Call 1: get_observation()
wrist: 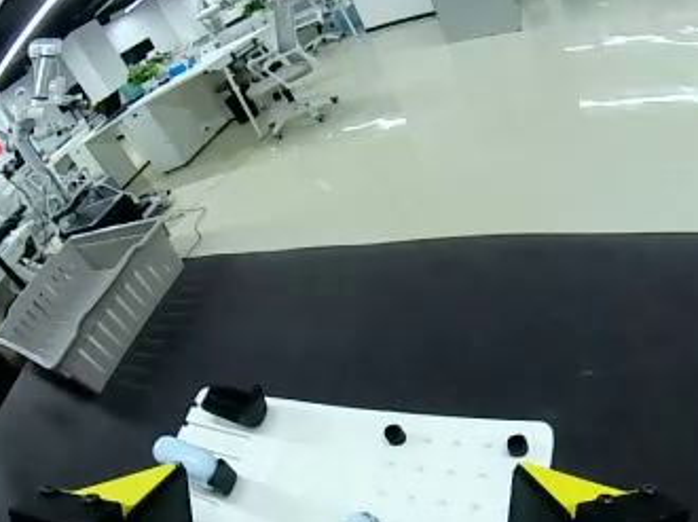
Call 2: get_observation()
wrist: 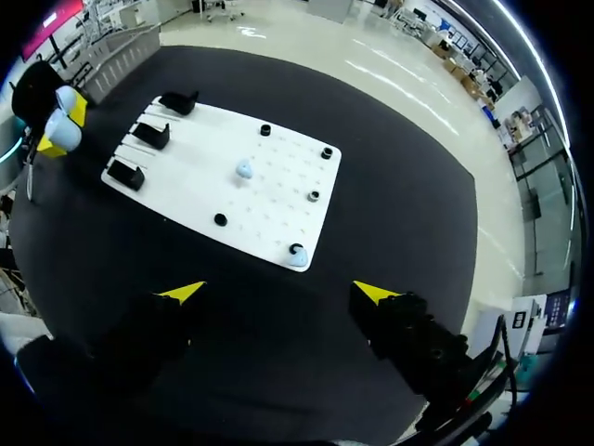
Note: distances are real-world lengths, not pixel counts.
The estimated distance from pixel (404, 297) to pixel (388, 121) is 33cm.
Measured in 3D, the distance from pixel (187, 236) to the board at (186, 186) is 6cm.
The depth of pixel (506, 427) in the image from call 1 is 25cm.
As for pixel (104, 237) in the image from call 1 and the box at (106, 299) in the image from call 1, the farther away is pixel (104, 237) in the image from call 1.
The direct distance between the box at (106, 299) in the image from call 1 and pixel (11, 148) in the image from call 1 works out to 280cm.
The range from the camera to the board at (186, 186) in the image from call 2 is 20cm.
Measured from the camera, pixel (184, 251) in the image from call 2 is 18cm away.
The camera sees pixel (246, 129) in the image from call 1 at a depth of 375cm.
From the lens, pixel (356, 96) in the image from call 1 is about 324cm away.
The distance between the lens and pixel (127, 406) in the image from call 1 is 42cm.
